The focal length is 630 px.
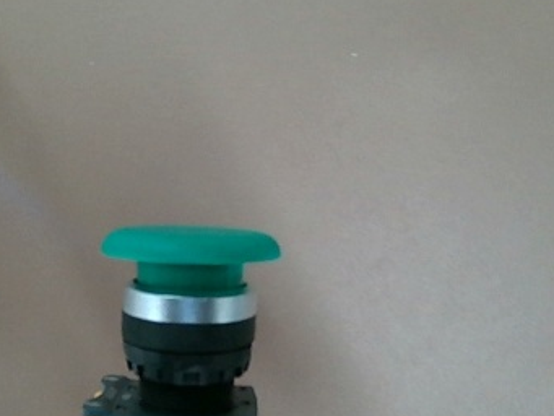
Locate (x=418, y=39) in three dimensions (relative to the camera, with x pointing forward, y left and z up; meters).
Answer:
(0.384, -0.082, 0.097)

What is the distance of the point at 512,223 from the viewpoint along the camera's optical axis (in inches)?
14.56

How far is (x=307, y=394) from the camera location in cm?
36.8

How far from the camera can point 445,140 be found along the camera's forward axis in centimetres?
37.7

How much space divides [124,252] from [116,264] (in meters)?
0.270

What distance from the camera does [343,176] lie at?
0.379 meters

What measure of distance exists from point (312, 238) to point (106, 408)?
0.849 feet

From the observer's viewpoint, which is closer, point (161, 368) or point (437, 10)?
point (161, 368)

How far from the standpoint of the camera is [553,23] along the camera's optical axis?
1.245 ft

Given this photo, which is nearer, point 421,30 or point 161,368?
point 161,368

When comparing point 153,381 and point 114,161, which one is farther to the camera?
point 114,161

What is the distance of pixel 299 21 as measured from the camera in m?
0.391

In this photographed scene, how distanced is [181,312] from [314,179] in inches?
10.39

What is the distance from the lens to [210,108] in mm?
389

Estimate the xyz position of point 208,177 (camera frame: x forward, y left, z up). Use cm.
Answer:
(38.5, 4.2, 1.8)

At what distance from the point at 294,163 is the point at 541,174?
140mm

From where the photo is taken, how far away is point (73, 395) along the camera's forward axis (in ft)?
1.239

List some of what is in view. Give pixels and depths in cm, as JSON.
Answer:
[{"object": "button", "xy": [189, 346], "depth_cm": 12.2}]
